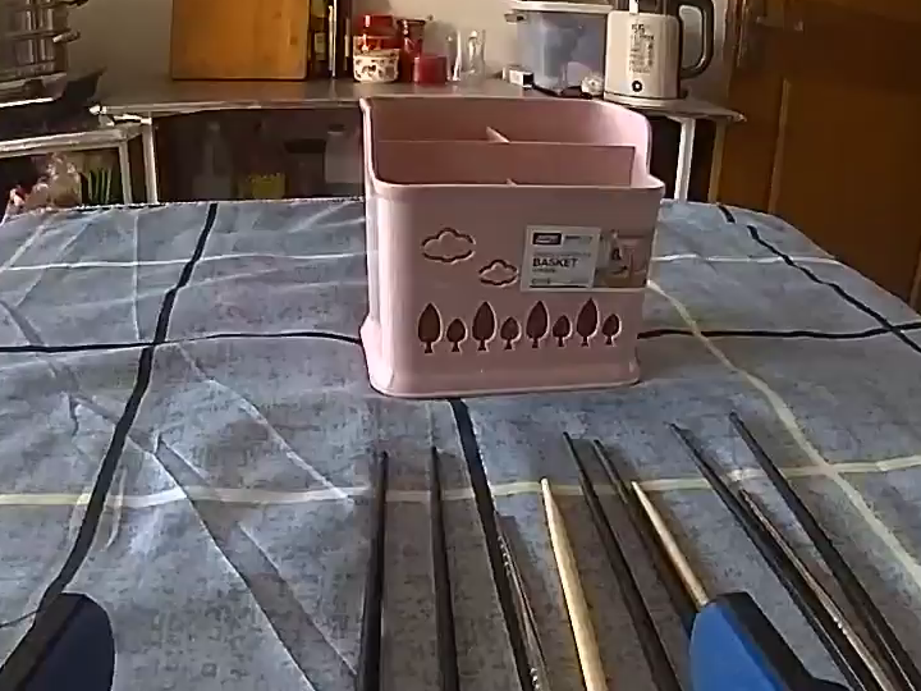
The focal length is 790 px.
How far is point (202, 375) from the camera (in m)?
0.407
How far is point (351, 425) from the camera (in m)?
0.365
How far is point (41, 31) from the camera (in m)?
1.309
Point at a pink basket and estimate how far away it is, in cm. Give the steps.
Pixel: (511, 218)
Edges: (367, 246), (651, 246)
Size in the image = 651 − 367 = 284 px
Physical size ≈ 14.3 cm
Depth = focal length × physical size ÷ size in the image = 790 × 14.3 ÷ 284 = 39.8 cm
